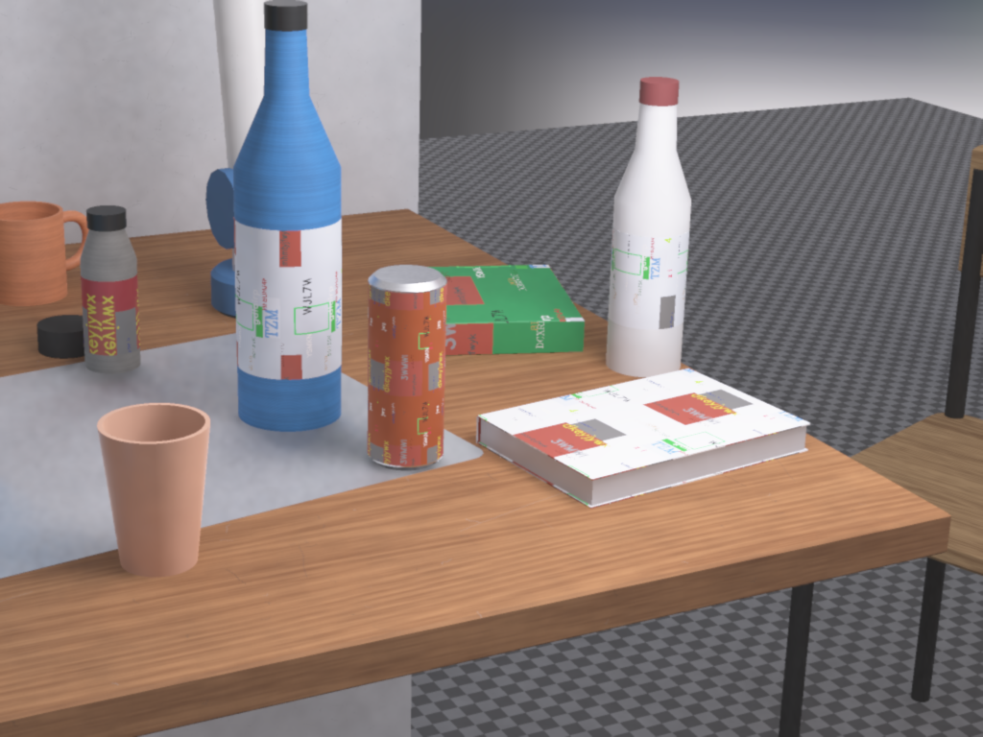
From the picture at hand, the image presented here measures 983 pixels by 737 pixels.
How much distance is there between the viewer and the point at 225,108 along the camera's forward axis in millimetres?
1532

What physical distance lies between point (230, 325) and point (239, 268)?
25.1cm

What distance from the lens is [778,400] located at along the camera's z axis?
397.5cm

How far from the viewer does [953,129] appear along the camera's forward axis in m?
6.709

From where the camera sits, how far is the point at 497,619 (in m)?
1.066

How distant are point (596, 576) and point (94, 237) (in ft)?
1.691

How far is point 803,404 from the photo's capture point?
12.980 feet

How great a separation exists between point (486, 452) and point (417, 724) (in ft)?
4.759

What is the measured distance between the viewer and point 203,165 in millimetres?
1800

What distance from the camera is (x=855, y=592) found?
3.107 metres

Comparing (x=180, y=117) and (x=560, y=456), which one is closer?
(x=560, y=456)

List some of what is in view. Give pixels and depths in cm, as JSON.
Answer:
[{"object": "bottle", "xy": [650, 243], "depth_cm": 141.1}, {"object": "cap", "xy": [60, 337], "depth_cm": 144.6}]

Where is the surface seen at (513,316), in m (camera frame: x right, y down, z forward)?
(0.018, -0.043, 1.496)

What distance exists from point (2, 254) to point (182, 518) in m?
0.564

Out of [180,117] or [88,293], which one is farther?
[180,117]

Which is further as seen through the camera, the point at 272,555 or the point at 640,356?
the point at 640,356

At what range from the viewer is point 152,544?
108.3 cm

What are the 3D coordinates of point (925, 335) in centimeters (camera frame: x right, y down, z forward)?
(105.2, -8.0, 442.8)
